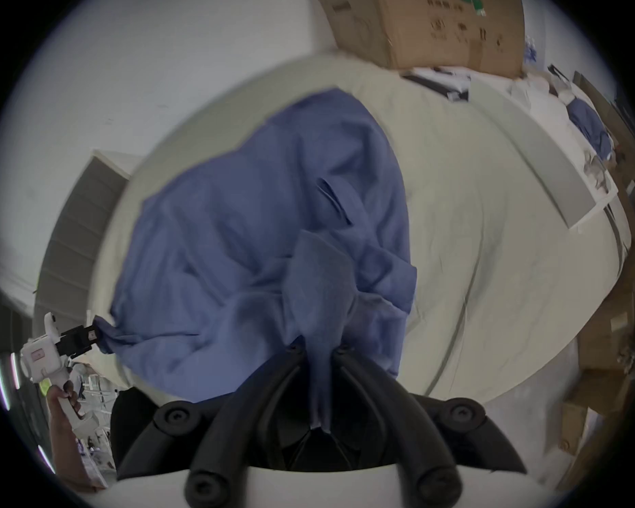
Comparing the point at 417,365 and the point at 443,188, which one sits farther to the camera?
the point at 443,188

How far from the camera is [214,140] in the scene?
379 millimetres

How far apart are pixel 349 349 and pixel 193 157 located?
0.530 m

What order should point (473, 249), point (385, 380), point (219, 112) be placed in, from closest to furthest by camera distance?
1. point (385, 380)
2. point (473, 249)
3. point (219, 112)

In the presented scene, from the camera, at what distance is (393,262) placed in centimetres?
15.1

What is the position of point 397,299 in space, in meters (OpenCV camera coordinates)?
(0.064, 0.037, 0.144)

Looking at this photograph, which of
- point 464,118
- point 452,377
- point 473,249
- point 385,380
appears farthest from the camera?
point 464,118

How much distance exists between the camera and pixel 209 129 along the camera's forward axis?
439 millimetres

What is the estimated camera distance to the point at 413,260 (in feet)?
0.508

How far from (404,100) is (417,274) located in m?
0.296

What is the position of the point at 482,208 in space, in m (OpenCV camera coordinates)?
(0.168, -0.048, 0.148)

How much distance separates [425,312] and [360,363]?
96 millimetres

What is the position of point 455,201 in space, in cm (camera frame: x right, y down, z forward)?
(13.9, -5.3, 16.0)

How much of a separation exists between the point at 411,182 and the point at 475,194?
7.5 centimetres

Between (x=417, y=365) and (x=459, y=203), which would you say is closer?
(x=417, y=365)

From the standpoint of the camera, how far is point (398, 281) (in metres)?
0.148

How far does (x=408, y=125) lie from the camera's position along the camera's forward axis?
0.698 ft

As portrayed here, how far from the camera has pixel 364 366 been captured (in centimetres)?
7.0

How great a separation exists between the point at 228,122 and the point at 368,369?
571 mm

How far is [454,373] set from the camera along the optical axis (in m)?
0.111

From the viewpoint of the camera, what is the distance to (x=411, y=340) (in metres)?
0.132

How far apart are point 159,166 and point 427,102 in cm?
81.7
